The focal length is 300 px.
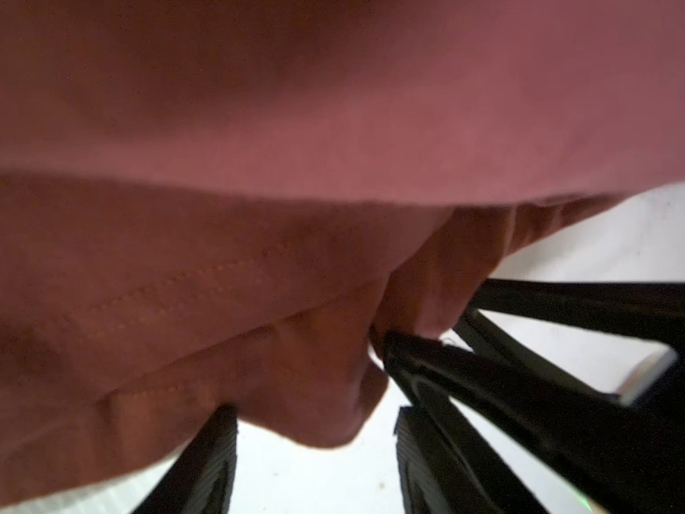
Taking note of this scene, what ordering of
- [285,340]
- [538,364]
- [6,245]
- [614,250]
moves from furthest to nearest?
[614,250], [538,364], [285,340], [6,245]

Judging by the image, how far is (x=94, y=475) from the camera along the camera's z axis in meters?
0.073

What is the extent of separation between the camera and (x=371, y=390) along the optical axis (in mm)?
98

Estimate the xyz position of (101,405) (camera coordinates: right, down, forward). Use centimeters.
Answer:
(-6.2, 3.5, 7.1)

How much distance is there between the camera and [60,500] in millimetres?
78

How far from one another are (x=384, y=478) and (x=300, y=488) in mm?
42

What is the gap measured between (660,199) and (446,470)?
0.209 m

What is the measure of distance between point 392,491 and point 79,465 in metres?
0.126

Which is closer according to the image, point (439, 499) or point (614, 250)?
point (439, 499)

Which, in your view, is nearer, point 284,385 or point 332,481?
point 284,385

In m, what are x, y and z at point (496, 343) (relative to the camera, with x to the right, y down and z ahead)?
(0.053, 0.028, 0.109)

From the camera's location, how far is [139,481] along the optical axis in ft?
0.284

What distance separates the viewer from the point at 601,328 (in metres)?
0.085

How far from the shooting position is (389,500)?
0.144 m

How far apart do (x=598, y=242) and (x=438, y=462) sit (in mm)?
155

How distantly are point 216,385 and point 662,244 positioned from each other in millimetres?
262

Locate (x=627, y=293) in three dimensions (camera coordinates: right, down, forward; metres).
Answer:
(0.073, 0.009, 0.084)

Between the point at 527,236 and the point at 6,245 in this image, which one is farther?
the point at 527,236

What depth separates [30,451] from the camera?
0.066 m

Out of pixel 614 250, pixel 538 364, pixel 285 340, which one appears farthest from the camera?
pixel 614 250

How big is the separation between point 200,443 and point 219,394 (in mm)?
13

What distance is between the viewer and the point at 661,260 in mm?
205

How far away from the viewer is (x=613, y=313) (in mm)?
83
